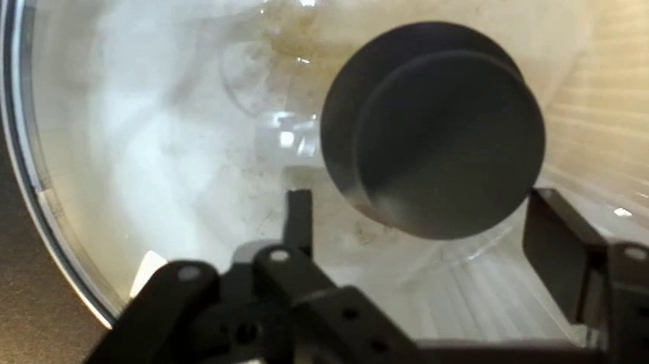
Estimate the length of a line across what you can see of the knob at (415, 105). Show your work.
Actual span: about 6.2 cm
Edge pixels: (377, 37), (484, 230)
Span in the image = sqrt((484 - 377)^2 + (230 - 37)^2) = 221 px
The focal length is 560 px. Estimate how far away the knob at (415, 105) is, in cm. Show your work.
Distance = focal length * actual span / span in the image = 560 * 6.2 / 221 = 15.7 cm
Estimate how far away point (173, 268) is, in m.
0.114
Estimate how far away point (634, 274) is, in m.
0.116
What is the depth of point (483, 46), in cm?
15.4
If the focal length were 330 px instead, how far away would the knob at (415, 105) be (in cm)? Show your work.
Distance = focal length * actual span / span in the image = 330 * 6.2 / 221 = 9.3 cm
